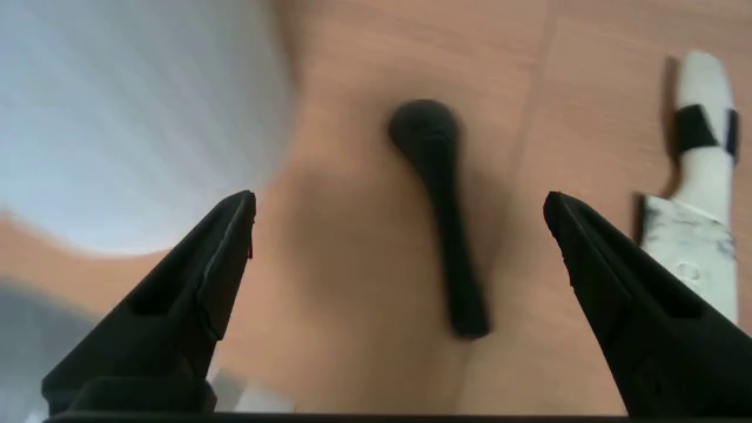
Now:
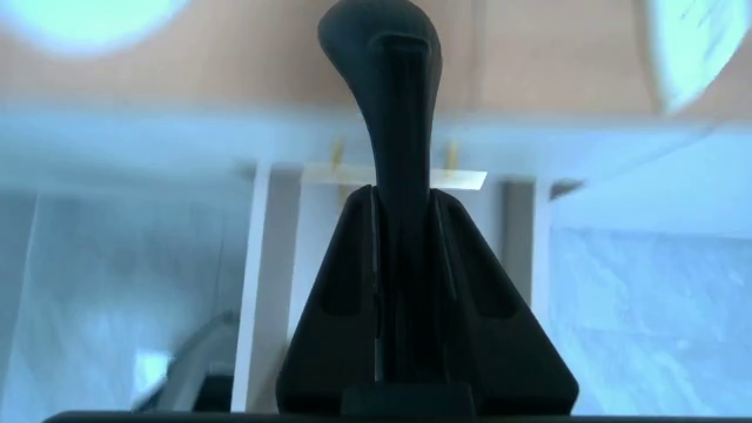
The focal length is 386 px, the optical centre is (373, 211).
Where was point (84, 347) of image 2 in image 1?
out of view
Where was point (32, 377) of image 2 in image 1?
out of view
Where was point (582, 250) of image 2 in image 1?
out of view
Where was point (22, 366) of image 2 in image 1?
out of view
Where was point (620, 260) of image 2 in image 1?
out of view
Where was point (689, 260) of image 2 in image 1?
out of view
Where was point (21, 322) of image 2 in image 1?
out of view
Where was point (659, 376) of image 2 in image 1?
out of view
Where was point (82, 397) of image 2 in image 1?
out of view
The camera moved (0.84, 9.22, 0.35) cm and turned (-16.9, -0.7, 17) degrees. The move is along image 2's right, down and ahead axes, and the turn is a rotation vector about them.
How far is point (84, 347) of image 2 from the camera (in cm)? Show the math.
Same point in image 1: out of view, so can't triangulate
Depth ≈ 105.7 cm
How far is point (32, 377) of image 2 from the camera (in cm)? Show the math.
Same point in image 1: out of view, so can't triangulate
Depth ≈ 107.3 cm
